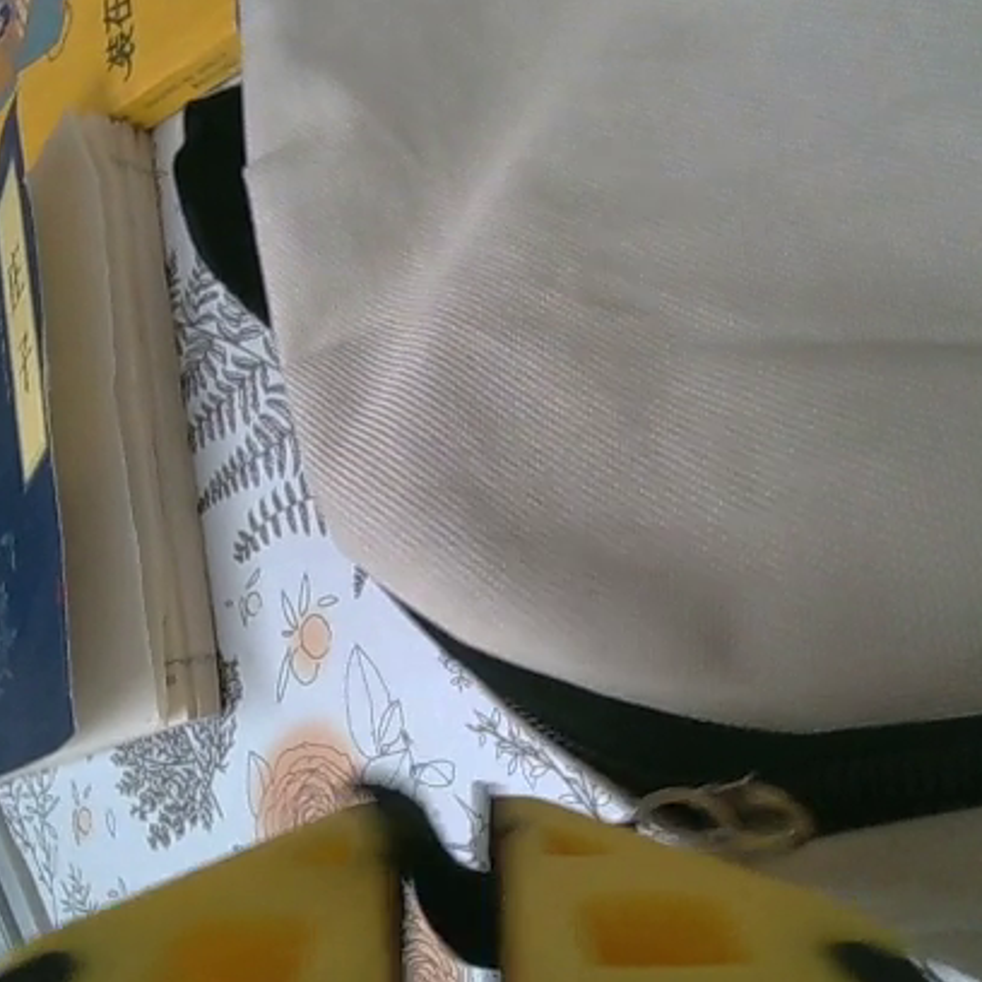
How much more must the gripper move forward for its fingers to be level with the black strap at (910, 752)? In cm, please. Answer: 2.0
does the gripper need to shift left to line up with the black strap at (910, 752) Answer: no
